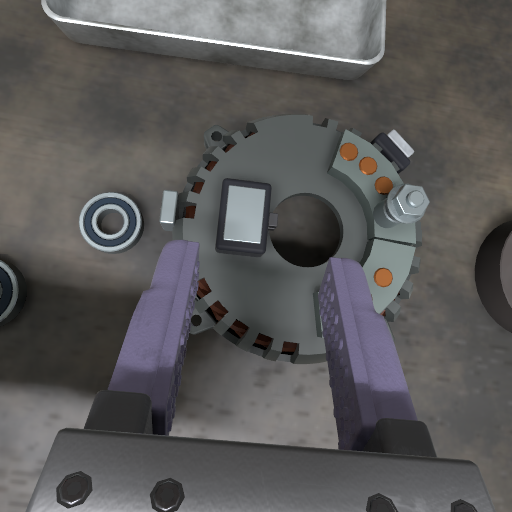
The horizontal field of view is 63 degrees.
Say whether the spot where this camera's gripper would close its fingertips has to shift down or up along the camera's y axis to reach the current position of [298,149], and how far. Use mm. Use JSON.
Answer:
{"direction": "up", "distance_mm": 56}

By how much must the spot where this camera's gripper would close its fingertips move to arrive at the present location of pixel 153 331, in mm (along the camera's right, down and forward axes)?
(-25, 13, -36)

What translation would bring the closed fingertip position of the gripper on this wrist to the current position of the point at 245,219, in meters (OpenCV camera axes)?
(-0.006, -0.020, 0.047)

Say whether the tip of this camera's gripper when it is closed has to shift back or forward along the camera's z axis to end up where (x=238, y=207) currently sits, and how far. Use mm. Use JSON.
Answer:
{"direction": "forward", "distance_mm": 48}

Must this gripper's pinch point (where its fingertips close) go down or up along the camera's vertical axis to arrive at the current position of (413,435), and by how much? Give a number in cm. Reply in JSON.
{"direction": "down", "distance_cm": 3.1}

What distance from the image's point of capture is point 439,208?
275mm

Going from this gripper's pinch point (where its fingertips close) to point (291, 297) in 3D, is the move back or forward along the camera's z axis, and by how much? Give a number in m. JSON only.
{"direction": "forward", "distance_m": 0.062}

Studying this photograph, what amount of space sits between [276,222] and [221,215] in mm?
24

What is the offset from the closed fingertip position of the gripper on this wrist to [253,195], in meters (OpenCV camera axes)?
(-0.003, -0.030, 0.049)

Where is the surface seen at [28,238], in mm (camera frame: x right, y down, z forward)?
(-133, -10, 242)

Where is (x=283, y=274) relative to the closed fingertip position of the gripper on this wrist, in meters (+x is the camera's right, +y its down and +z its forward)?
(0.011, 0.004, 0.062)

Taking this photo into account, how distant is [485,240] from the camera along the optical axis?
273 millimetres

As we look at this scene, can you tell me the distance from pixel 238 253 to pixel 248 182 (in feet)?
0.103

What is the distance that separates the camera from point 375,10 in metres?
0.264

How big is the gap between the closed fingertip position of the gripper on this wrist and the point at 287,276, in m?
0.064

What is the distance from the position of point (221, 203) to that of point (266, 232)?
23 mm

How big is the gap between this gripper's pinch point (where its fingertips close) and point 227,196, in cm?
5.9

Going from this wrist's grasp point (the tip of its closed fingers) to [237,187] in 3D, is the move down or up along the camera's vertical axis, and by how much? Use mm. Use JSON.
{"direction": "up", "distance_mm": 34}

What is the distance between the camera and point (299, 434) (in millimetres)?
245

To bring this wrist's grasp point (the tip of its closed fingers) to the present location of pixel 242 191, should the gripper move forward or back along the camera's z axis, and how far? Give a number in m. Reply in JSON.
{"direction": "forward", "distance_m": 0.049}
